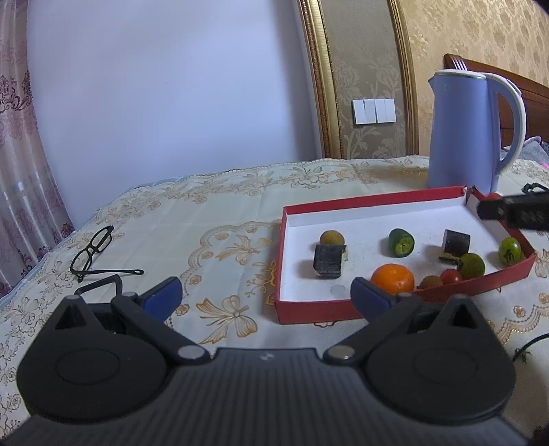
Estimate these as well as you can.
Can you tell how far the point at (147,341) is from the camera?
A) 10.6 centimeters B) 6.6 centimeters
B)
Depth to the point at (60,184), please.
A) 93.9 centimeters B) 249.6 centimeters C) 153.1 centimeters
A)
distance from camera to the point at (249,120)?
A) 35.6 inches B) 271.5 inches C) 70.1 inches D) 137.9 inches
A)
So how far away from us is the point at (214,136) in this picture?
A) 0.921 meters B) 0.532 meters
A)
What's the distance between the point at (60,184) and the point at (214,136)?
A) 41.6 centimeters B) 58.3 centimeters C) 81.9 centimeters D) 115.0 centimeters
C)
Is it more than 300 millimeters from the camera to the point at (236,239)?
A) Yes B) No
A)
